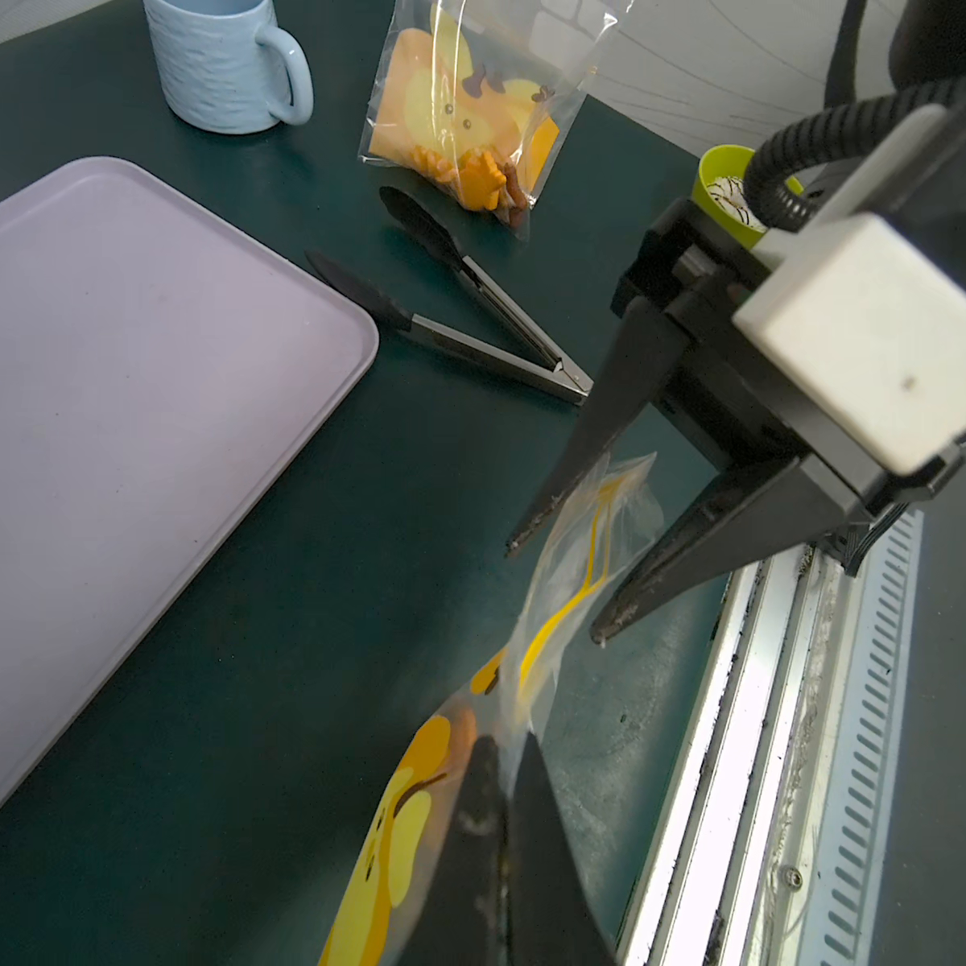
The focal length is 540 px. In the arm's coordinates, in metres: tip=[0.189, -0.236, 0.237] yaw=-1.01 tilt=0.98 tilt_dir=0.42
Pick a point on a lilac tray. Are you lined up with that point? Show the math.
Lilac tray: pixel (18, 427)
Going straight down, the gripper lands at: (415, 779)
Offset right in the picture ≈ -0.247 m
Offset up in the picture ≈ 0.171 m
Picture right, in the arm's axes = (cos(yaw), sin(yaw)) = (cos(-1.01), sin(-1.01)) = (0.532, -0.847)
Picture up, in the arm's axes = (-sin(yaw), cos(yaw)) = (0.847, 0.532)
Move = offset right × picture right + offset up × picture up = -0.247 × (0.532, -0.847) + 0.171 × (0.847, 0.532) = (0.013, 0.300) m
New position = tip + move = (0.189, -0.236) + (0.013, 0.300) = (0.202, 0.064) m
Distance to move = √(0.013² + 0.300²) = 0.300 m
Lined up (within 0.02 m)? 0.300 ≥ 0.02, so no
